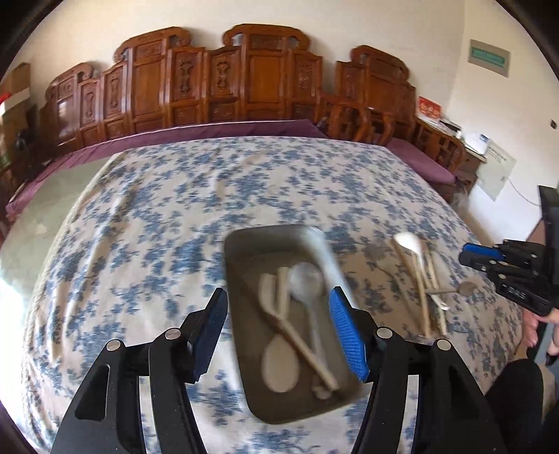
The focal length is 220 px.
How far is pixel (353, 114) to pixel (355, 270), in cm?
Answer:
87.4 cm
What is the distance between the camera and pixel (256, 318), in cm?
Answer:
23.1 cm
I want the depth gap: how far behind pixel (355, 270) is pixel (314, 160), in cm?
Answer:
23.6 cm
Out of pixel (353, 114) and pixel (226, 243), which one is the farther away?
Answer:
pixel (353, 114)
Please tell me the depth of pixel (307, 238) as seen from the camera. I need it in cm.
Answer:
27.7 cm
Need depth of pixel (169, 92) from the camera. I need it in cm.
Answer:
91.0 cm
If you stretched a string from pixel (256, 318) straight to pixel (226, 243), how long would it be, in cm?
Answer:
9.2 cm
